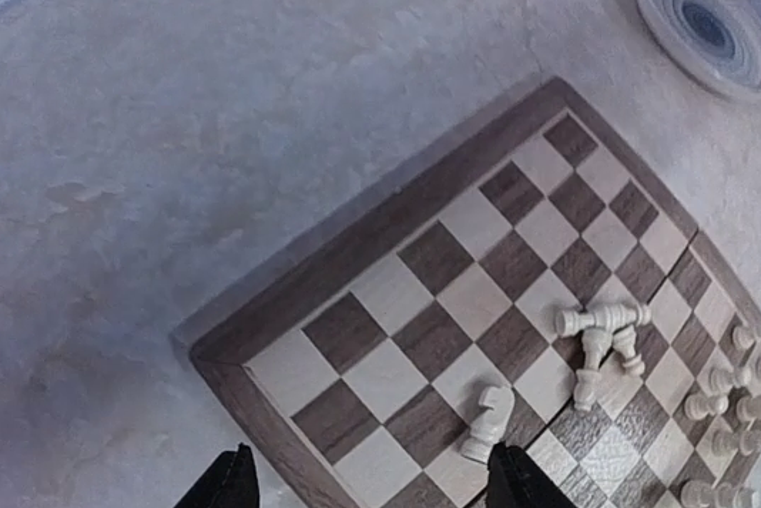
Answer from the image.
Teleop check — nudging the hand 20 centimetres forward, would it still be short of the pawn at [700, 407]?
(1) Yes (2) No
2
How far away along the pointing direction is the square wooden chessboard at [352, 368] from the gripper fingertips?
(1) 19.0 centimetres (2) 11.6 centimetres
2
Is the pawn at [700, 407] left or right of the robot hand?
(1) right (2) left
1
Need the left-right offset of the square wooden chessboard wrt the fingertips. In cm, please.
Left 0.7 centimetres.
